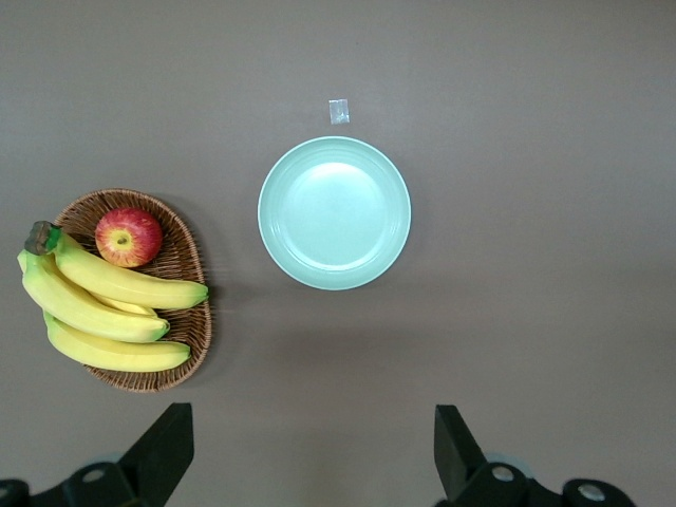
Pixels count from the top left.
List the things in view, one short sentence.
There are bananas, an apple, a wicker basket, a teal plate, a small clear or silvery square, and black gripper parts.
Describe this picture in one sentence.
A top-down view of a grey surface with a wicker basket of bananas and a red apple on the left, an empty light teal plate near the middle, and two black gripper parts at the bottom edge.
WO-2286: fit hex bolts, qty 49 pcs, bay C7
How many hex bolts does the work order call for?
49 pcs
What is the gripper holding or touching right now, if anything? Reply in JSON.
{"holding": null, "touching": null}
If you measured from the camera, would the point at 650,454 or the apple at 128,237 be closer? Answer in a sentence.
The apple at 128,237 is nearer.
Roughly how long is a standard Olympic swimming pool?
50 metres
